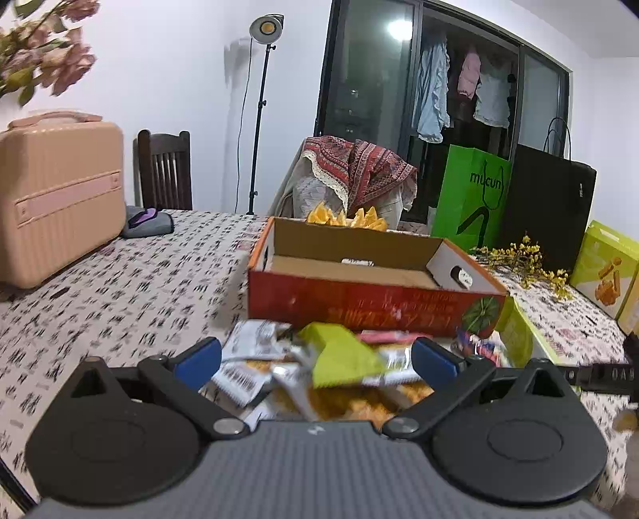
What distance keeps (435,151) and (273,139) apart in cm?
190.2

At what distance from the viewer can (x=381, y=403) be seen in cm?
22.1

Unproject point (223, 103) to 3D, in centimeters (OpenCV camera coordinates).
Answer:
(-56.8, -98.8, 156.7)

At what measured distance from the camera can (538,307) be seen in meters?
0.457

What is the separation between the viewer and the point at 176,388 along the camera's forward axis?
2.88 inches

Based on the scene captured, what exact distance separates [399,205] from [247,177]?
0.960 m

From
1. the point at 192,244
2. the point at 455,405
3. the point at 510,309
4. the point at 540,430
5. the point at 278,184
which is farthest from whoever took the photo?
the point at 278,184

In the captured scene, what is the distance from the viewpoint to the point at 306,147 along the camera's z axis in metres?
1.256

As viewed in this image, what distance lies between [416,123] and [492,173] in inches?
84.91

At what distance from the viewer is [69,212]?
34.4cm

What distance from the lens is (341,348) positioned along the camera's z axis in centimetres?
20.7

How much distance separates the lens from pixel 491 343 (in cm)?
24.0

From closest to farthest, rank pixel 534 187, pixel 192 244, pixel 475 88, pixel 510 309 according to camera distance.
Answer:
pixel 510 309, pixel 192 244, pixel 534 187, pixel 475 88

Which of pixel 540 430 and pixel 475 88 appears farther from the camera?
pixel 475 88

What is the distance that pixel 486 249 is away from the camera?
0.583 metres

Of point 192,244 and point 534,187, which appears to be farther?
point 534,187

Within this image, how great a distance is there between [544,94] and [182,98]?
288.4cm

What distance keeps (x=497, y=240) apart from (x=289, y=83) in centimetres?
159.5

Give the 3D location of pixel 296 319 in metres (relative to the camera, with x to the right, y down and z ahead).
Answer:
(-0.023, 0.059, 0.328)

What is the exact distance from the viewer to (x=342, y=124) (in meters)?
1.950

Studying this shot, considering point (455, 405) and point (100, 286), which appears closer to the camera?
point (455, 405)

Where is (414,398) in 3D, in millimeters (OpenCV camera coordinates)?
(79, 107, 215)

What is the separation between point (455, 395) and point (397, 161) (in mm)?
1357
